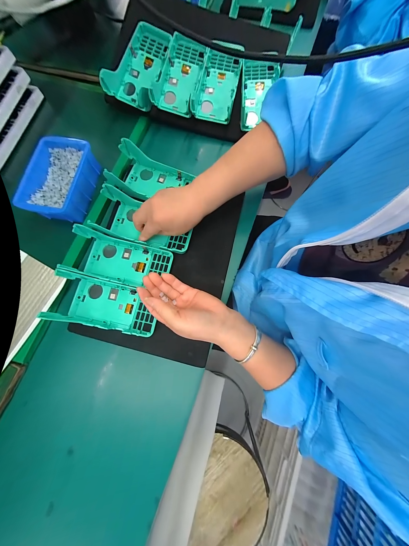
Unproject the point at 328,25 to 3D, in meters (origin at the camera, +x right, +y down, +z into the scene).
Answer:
(0.483, -0.966, 0.717)

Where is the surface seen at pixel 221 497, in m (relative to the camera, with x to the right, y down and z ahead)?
(0.045, 0.582, 0.475)

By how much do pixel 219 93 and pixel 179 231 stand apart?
33.4cm

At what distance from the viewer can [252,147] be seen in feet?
0.821

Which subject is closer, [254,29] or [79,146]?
[79,146]

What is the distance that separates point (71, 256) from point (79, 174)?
0.487 feet

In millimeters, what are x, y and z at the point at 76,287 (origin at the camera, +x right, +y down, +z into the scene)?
(-230, 26, 329)

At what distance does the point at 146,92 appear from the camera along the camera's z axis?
355mm

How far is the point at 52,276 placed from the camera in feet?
1.100

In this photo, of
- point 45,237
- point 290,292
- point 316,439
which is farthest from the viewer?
point 45,237

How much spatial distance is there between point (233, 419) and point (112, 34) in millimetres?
1500

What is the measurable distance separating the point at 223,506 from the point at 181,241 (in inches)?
26.66

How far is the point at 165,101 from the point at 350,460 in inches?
25.04

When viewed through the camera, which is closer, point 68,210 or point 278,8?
point 68,210

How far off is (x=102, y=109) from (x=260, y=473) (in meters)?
0.991

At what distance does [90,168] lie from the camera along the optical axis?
0.350 m

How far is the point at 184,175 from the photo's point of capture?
0.365 m

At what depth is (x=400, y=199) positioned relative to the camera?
11.1 centimetres

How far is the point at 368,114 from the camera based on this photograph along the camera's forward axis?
7.47 inches

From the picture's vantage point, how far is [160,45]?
379 millimetres

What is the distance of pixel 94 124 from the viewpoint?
445 mm

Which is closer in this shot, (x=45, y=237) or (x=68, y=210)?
(x=68, y=210)

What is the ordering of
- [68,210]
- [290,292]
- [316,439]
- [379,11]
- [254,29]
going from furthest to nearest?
[379,11] > [254,29] > [68,210] > [316,439] > [290,292]
